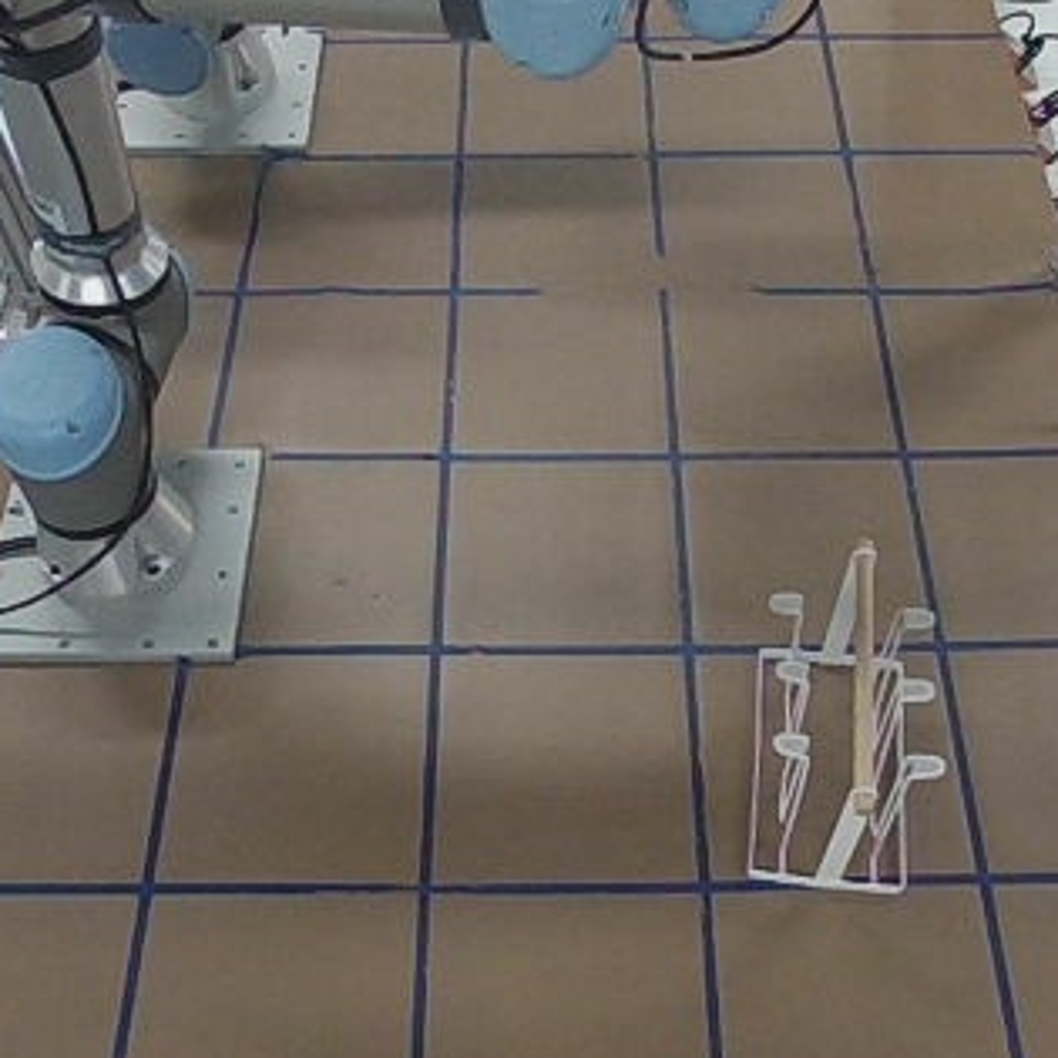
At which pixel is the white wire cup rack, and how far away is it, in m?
(824, 780), 1.105 m
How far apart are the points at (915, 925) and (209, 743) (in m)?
0.64
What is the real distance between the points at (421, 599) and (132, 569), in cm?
27.2
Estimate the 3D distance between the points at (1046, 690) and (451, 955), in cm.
60.0
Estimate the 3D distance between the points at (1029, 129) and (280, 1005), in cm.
140.8
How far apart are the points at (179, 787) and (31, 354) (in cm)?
38.9
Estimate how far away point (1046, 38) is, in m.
1.76
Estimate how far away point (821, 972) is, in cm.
102.6
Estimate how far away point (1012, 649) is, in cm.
117.8
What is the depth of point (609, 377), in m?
1.35
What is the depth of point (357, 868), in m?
1.07
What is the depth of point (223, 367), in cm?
135.9
